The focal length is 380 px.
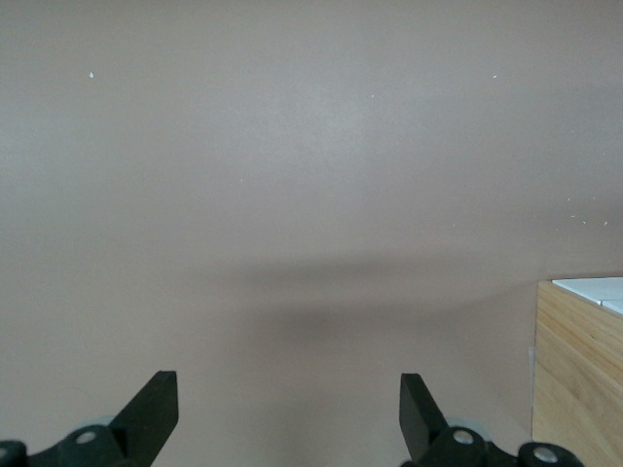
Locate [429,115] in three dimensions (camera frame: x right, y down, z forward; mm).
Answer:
(160, -170, 521)

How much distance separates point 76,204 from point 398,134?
0.489m

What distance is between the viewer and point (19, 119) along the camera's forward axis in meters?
0.550

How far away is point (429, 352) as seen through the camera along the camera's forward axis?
0.577 meters

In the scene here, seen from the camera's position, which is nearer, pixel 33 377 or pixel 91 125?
pixel 91 125

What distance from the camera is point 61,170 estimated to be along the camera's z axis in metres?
0.559

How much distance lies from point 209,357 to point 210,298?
0.098 metres

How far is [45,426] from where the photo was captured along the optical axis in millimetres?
631

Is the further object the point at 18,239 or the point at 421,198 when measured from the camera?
the point at 18,239

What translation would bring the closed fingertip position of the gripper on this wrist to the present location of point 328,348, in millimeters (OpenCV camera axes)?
(32, 110, 420)

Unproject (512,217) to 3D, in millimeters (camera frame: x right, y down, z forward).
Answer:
(284, -29, 538)

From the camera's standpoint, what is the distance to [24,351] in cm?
61.0

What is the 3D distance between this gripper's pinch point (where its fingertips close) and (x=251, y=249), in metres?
0.411

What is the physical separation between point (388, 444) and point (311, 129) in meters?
0.506

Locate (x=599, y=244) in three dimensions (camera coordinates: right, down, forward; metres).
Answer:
(0.411, 0.010, 0.539)

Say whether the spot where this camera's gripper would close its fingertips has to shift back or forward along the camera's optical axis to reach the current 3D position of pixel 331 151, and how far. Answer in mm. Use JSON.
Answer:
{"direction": "forward", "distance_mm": 371}

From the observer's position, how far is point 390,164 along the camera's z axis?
0.535m

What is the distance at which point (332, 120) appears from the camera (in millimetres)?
528

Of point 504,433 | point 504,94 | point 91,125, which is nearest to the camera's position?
point 504,94

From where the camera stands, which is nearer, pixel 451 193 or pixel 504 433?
pixel 451 193

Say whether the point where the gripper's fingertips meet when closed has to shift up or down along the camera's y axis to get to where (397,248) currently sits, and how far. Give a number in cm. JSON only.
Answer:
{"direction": "up", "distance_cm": 4.6}

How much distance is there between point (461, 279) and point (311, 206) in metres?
0.246

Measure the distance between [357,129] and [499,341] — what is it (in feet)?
1.250

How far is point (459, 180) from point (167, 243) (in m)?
0.439

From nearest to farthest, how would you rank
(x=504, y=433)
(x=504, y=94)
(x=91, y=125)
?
(x=504, y=94) < (x=91, y=125) < (x=504, y=433)

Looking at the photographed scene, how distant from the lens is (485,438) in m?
0.594

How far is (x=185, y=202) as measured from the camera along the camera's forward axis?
55.8 centimetres
